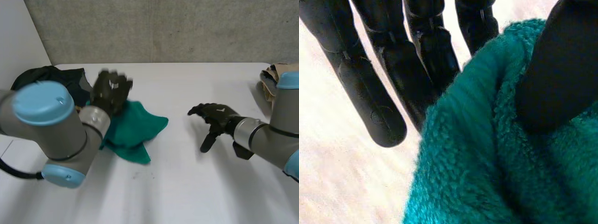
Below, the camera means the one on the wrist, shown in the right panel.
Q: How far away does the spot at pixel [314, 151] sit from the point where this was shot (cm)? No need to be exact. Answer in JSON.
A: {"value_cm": 58}
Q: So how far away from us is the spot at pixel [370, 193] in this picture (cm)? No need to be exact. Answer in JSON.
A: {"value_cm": 61}
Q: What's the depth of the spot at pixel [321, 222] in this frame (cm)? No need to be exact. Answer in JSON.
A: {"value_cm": 57}
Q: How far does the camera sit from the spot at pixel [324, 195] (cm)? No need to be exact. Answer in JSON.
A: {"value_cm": 58}
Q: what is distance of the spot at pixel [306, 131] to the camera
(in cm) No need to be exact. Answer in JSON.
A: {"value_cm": 58}
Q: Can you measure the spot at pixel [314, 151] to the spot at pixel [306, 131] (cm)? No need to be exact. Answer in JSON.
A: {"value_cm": 4}
